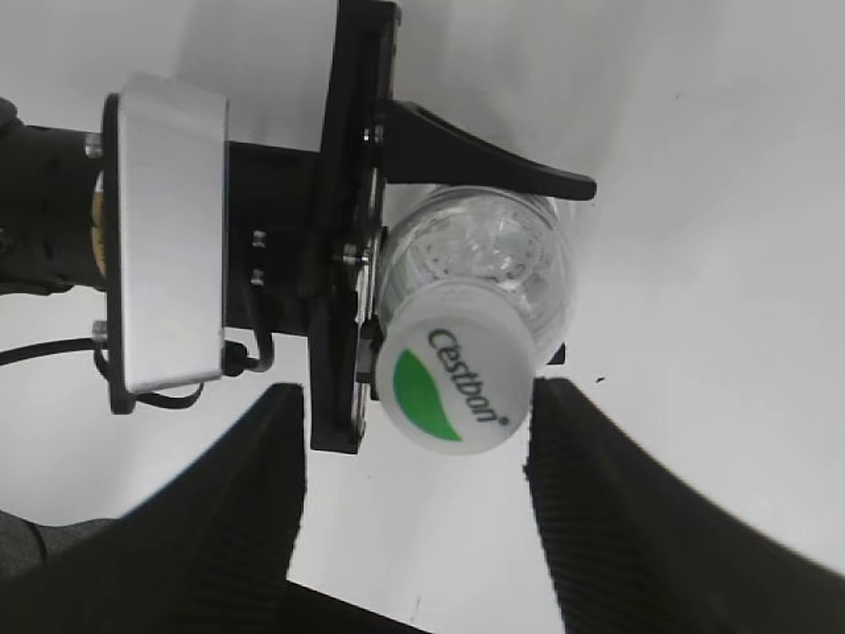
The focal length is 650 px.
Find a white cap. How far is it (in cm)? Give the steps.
Pixel: (456, 357)
Endpoints: (455, 281), (455, 453)
Size in pixels = 453 − 281 = 172 px
Actual size ≈ 3.5 cm
Depth = focal length × actual size ÷ size in pixels = 650 × 3.5 ÷ 172 = 13.2 cm
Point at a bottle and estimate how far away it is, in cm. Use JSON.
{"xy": [468, 311], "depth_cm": 12.3}
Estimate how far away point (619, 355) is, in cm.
29.3
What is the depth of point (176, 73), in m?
0.310
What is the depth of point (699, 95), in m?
0.260
